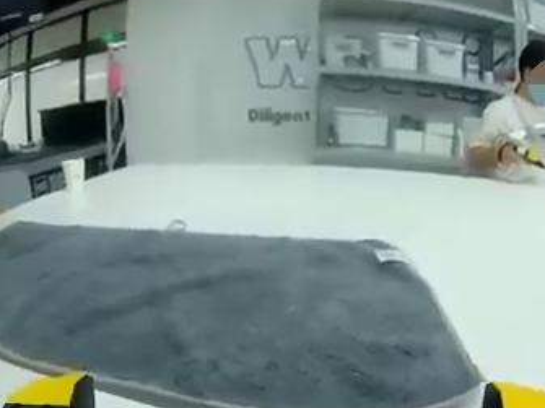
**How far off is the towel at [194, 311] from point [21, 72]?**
approx. 520.0 cm

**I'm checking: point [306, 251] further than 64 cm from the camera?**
no

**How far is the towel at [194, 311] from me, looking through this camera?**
approx. 31.8 cm

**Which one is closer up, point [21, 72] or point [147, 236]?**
point [147, 236]

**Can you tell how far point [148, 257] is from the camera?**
approx. 44.0 cm

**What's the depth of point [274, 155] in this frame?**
approx. 300.5 cm

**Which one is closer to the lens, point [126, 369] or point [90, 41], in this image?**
point [126, 369]

